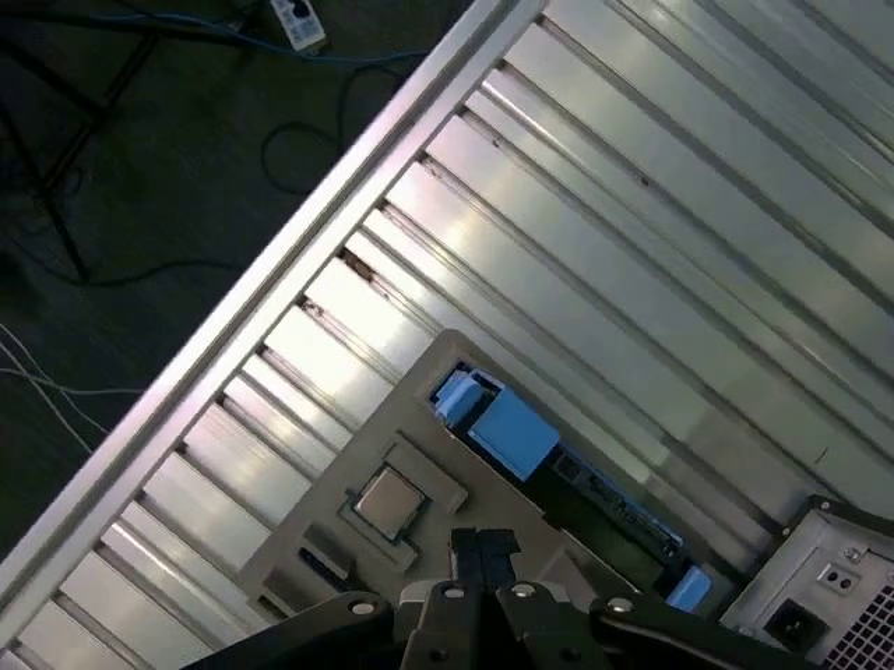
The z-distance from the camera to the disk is 7.7 inches.
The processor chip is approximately 1.3 inches in width.
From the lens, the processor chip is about 13.0 inches away.
